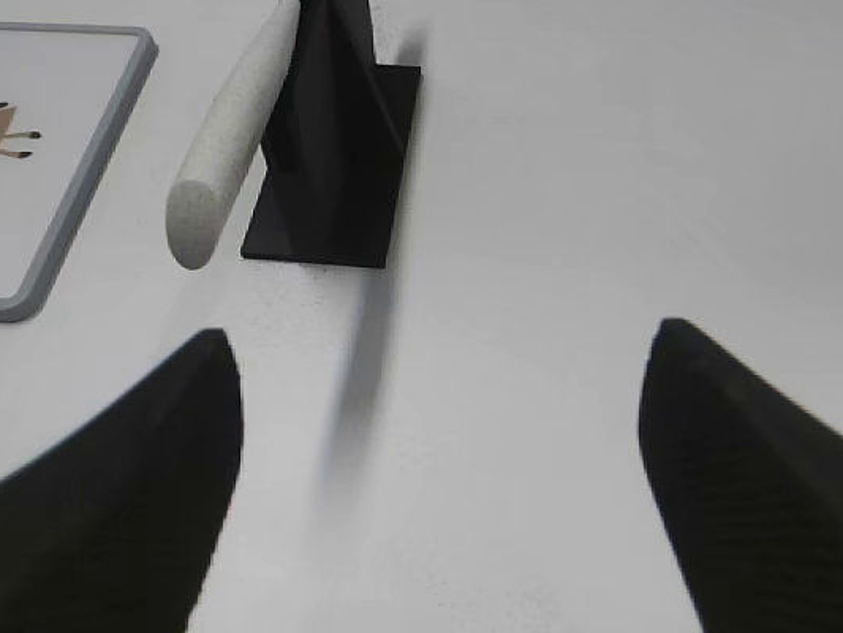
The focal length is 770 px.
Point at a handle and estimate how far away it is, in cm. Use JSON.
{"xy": [238, 128], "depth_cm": 27.4}
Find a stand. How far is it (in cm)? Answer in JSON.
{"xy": [332, 159], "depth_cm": 40.3}
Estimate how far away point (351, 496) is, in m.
0.343
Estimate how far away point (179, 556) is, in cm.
9.5
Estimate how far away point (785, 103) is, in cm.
48.8
